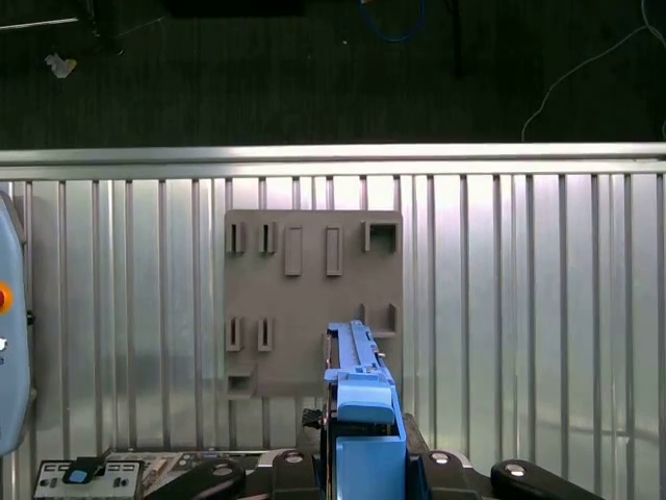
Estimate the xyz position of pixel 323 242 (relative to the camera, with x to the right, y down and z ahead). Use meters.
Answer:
(-0.012, -0.015, 0.475)

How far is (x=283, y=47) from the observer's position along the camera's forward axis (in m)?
1.290

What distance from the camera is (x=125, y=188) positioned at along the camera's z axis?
483 mm

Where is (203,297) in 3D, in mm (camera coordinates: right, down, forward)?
(-153, 50, 485)

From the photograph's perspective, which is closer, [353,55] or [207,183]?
[207,183]

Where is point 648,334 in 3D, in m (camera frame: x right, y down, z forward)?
(0.384, 0.097, 0.495)

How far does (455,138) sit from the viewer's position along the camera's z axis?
1302 millimetres

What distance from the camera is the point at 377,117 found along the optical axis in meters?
1.297

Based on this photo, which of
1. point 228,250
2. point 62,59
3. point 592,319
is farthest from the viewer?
point 62,59

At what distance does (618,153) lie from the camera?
1.600 ft

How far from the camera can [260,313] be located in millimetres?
476

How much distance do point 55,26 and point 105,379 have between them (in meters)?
1.313

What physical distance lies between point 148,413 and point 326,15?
1.257 m

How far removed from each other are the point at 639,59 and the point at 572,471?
1.403m

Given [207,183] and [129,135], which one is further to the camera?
[129,135]

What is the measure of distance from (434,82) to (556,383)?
42.12 inches

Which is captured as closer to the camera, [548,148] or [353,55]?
[548,148]

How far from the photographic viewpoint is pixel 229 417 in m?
0.487

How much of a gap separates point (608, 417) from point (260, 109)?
1174mm

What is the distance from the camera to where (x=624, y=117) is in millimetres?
1318

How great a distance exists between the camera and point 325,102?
4.244ft

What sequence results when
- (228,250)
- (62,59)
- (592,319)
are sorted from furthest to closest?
(62,59), (592,319), (228,250)

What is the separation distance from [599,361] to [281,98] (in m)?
1.123
